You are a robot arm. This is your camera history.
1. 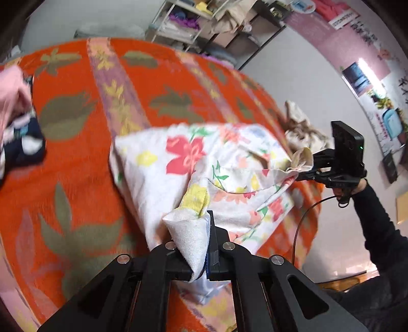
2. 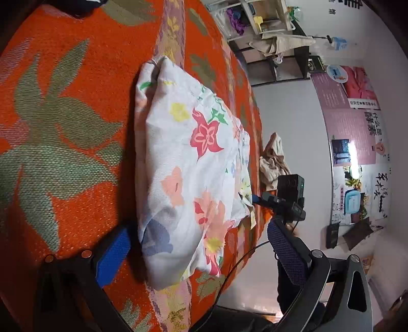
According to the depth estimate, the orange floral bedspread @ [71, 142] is 6.5 cm from the camera.
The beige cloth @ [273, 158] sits 63.3 cm from the camera.
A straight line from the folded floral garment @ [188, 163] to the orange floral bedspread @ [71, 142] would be 8.4 cm long.
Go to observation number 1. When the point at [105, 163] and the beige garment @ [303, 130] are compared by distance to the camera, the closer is the point at [105, 163].
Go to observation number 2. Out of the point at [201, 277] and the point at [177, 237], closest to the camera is the point at [177, 237].
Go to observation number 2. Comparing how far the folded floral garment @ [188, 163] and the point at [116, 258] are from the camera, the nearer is the point at [116, 258].
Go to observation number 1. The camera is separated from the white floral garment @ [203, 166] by 16.0 cm.
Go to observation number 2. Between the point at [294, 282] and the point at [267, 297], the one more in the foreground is the point at [294, 282].
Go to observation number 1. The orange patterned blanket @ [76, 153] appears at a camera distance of 12.5 cm.
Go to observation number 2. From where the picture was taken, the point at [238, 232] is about 30.5 cm away.
